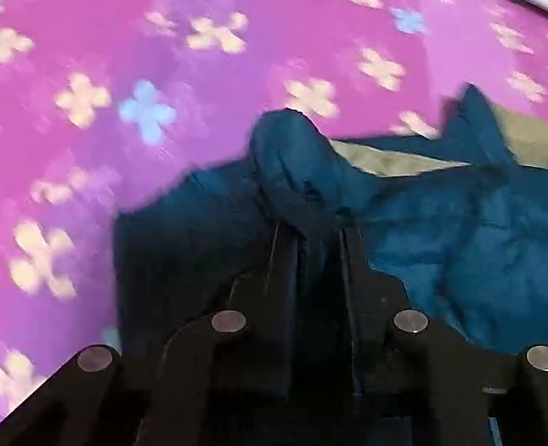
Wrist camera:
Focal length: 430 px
Taking point x=178, y=314 as the reference, the pink flowered bedspread at pixel x=39, y=43 is farther away by 88 mm.
The camera depth at point x=246, y=107 is 284 mm.
The distance of point x=312, y=271 from the pink flowered bedspread at pixel x=39, y=43 is about 283 mm.
Looking through the camera, point x=386, y=119 is about 303 mm away.
The 3D distance between point x=386, y=119 and point x=140, y=241 comes to 198 mm.
The photo places point x=140, y=241 at a depth of 200 mm.
The range from the camera to point x=312, y=271 is 114 mm.
